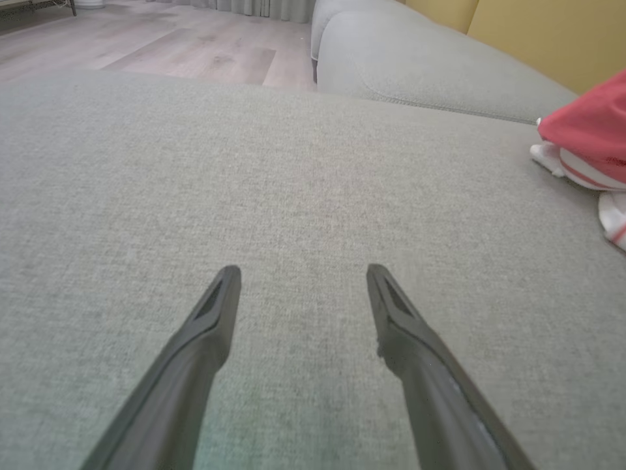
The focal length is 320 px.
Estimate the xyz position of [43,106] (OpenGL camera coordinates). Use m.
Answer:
(-0.217, 0.104, -0.247)

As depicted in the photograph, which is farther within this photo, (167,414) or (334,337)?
(334,337)

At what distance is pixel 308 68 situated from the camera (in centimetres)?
189.3

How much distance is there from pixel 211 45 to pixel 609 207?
90.13 inches

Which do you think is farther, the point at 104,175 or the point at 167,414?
the point at 104,175

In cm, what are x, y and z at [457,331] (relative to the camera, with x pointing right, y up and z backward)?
(6.3, -4.2, -13.8)

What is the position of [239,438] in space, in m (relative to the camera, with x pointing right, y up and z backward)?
(-0.024, -0.067, -0.100)

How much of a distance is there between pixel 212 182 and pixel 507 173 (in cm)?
21.6

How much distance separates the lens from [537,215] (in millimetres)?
207

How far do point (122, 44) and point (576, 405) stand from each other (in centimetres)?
233.1

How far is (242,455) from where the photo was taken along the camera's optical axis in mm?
97

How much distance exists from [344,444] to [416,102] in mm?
565

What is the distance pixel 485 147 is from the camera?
281mm

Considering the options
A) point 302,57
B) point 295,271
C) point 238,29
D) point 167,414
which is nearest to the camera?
point 167,414

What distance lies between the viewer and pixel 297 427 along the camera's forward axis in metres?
0.105

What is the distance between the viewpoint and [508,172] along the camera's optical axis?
0.249 metres

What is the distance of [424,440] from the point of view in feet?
0.212

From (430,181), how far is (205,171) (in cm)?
14.8

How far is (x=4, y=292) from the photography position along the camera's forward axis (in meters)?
0.121

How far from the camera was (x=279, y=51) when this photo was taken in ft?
6.905

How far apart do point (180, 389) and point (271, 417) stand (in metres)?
0.055

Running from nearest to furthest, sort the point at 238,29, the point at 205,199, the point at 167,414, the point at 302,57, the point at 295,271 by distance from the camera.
the point at 167,414, the point at 295,271, the point at 205,199, the point at 302,57, the point at 238,29

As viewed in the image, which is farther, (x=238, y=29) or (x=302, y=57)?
(x=238, y=29)
